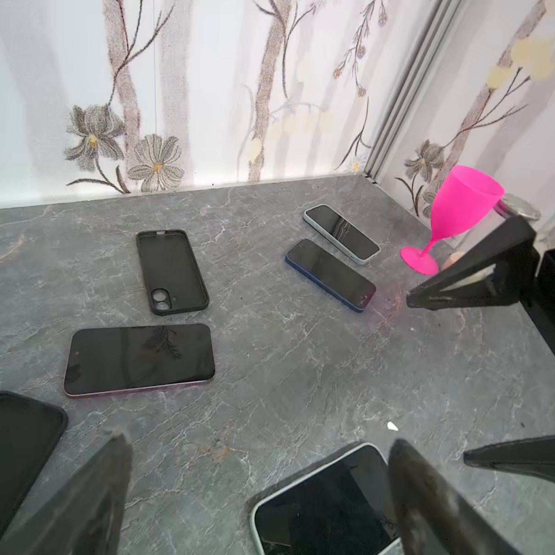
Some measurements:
If the case located at (171, 272) were pushed directly away from the centre of the photo, which way would it move in the image, right or left?
left
With x growing to the right, is centre_x minus the phone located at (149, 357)'s x greater than zero?
yes
Taking max over x of the image's centre point and the phone, which would be picked, the object or the centre?
the centre
